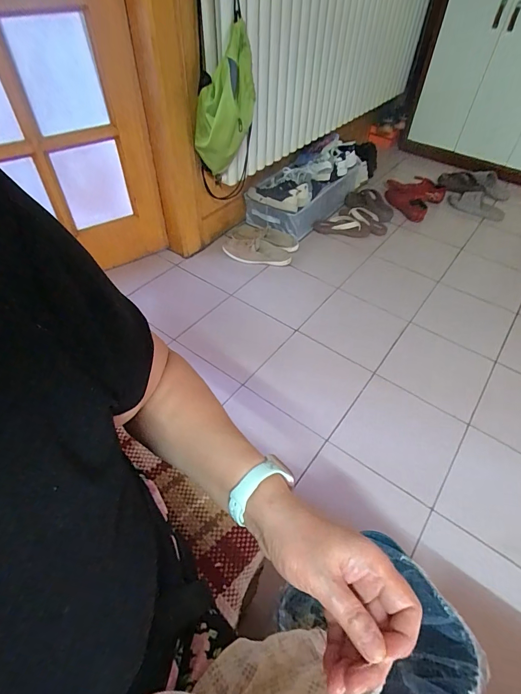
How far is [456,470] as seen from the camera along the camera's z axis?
3.235 feet

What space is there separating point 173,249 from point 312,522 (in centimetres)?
139.4

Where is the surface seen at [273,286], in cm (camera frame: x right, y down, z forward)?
(5.1, -23.5, 144.4)

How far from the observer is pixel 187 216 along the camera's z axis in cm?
142.9

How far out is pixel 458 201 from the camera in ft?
6.335

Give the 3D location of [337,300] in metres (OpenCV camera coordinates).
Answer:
(0.293, -0.176, 1.410)

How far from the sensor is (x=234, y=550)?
532 millimetres

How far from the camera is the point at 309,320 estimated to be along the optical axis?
132.8 centimetres

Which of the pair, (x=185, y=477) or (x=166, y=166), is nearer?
(x=185, y=477)

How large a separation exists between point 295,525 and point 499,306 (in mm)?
1509

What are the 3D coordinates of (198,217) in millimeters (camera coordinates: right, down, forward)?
(-241, -505, 1435)

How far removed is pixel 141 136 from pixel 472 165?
73.19 inches

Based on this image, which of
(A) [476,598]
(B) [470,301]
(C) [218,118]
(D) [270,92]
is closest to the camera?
(A) [476,598]

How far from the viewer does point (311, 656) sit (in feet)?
1.279

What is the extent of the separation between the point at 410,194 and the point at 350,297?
90.0cm

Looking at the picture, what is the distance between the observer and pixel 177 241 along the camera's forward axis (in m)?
1.498

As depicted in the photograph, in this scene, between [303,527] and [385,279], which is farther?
[385,279]

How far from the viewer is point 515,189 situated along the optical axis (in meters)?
2.072

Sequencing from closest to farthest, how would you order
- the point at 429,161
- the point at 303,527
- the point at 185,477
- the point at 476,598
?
the point at 303,527 < the point at 185,477 < the point at 476,598 < the point at 429,161

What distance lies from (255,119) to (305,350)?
2.651 ft

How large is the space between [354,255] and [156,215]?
0.832 metres

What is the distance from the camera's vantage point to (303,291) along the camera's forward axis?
143.3 centimetres

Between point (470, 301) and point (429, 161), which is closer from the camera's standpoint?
point (470, 301)
